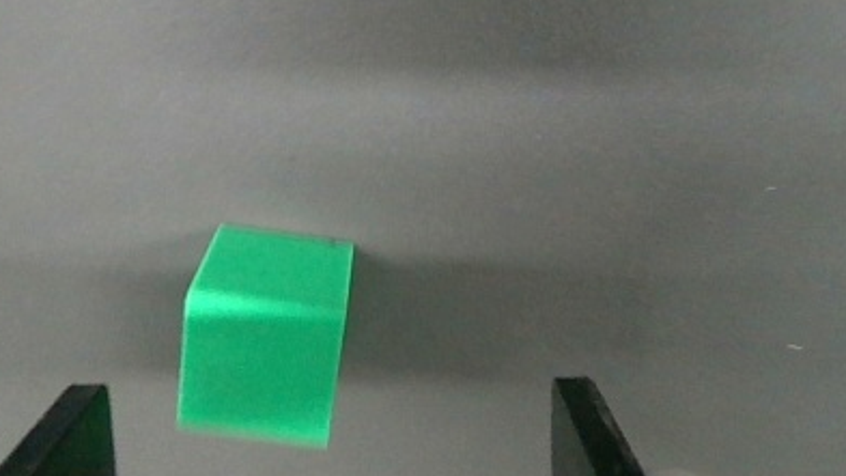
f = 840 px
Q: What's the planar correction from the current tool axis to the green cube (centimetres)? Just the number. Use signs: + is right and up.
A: -1.6, 1.7
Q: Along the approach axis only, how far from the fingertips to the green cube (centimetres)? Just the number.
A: 1.5
